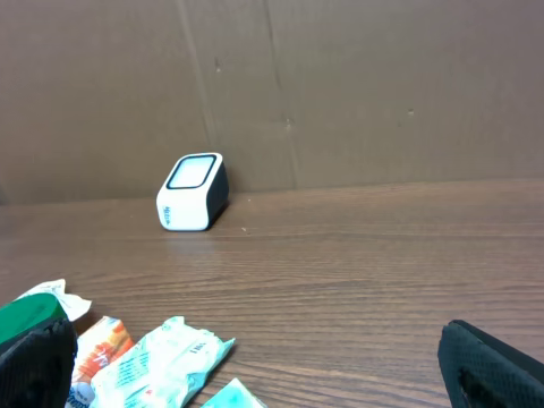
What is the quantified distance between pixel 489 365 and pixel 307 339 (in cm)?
28.1

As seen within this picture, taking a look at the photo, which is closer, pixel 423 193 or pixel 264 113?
pixel 423 193

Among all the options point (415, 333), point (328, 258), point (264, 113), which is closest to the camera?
point (415, 333)

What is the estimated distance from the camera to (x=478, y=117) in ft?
1.752

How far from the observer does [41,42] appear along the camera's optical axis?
0.689 metres

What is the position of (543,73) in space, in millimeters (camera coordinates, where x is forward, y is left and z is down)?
(489, -360, -174)

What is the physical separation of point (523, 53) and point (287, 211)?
38.6 centimetres

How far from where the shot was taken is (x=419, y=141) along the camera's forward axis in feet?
1.875

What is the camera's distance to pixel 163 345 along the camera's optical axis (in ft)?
1.088

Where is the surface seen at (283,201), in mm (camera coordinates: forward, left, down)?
(625, -20, -5)

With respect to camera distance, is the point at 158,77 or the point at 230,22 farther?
the point at 158,77

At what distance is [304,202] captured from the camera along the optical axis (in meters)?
0.607

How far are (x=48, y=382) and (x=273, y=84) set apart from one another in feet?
1.862

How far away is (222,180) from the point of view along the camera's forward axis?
0.616 meters

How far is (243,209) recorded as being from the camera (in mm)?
625

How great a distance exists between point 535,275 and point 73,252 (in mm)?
624

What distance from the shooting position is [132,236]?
0.603 m

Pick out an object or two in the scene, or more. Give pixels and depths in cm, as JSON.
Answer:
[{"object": "scanner", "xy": [193, 192], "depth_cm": 56.1}, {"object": "green-lidded jar", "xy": [14, 321], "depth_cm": 29.9}]
